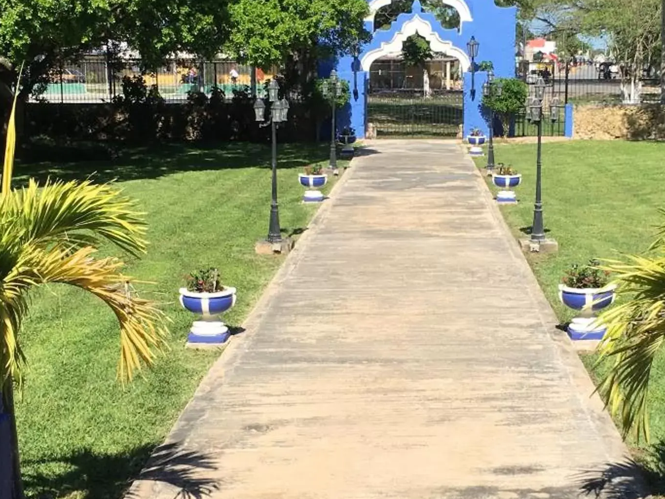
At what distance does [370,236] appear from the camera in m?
17.2

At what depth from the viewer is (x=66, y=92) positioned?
54618mm

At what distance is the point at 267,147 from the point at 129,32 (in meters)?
9.95

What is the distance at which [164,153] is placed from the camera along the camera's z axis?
31.8m

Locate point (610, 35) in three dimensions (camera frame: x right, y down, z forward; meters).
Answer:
(18.20, -13.98, 71.00)

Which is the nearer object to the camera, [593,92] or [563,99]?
[563,99]

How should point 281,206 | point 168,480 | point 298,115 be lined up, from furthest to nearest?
point 298,115 > point 281,206 > point 168,480

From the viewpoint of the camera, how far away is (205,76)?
5600 cm

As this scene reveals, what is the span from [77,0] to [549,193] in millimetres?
10184

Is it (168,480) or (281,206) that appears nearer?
(168,480)

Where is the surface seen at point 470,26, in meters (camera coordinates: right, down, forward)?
(4.60, -7.45, 36.46)

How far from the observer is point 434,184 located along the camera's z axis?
24487 mm

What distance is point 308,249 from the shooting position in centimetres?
1615

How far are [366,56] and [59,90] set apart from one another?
1854cm

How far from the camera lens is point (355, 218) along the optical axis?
19.1 metres

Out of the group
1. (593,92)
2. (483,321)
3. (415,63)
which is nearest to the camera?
(483,321)

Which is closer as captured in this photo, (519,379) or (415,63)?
(519,379)

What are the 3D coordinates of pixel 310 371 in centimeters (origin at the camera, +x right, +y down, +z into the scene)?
(-18, 106, 957)

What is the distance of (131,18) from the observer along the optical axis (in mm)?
22858

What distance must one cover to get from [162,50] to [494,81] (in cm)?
1378

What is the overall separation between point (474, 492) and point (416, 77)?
225 feet

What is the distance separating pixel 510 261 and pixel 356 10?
16.6 metres

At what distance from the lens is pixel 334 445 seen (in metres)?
7.61
